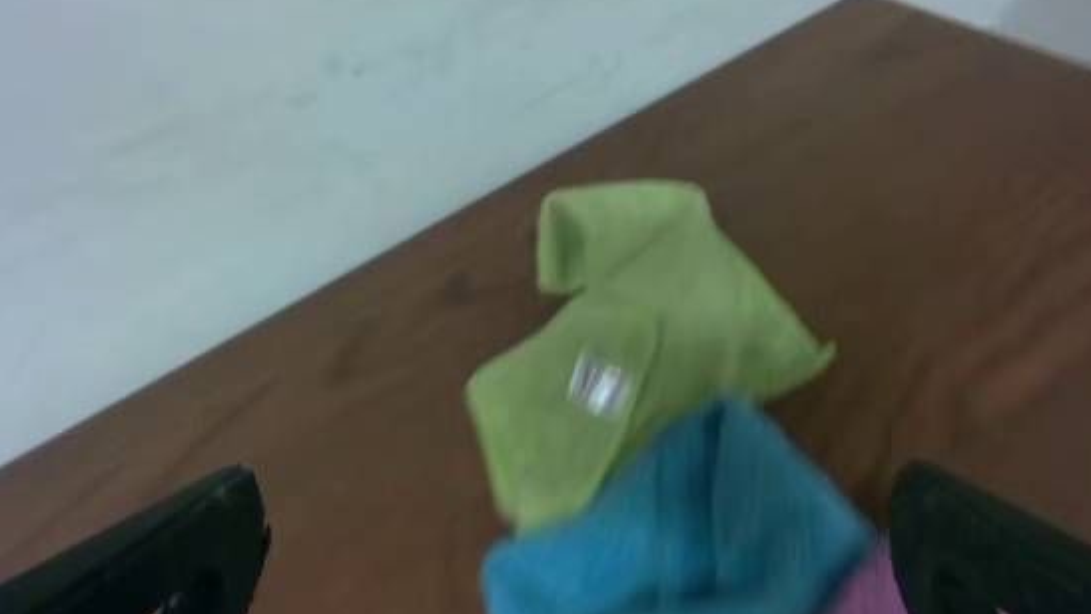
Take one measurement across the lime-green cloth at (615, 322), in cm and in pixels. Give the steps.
Actual span ≈ 18.3 cm
Edges: (468, 408), (738, 252)
Apparent span = √((738 − 468)² + (408 − 252)²) = 312 px
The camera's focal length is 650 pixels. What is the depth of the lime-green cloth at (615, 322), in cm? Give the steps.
Depth = focal length × actual span ÷ apparent span = 650 × 18.3 ÷ 312 = 38.1 cm
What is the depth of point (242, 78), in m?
0.41
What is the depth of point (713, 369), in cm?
34.9
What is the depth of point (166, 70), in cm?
39.2
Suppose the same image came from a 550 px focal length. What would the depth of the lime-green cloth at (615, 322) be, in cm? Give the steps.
Depth = focal length × actual span ÷ apparent span = 550 × 18.3 ÷ 312 = 32.3 cm
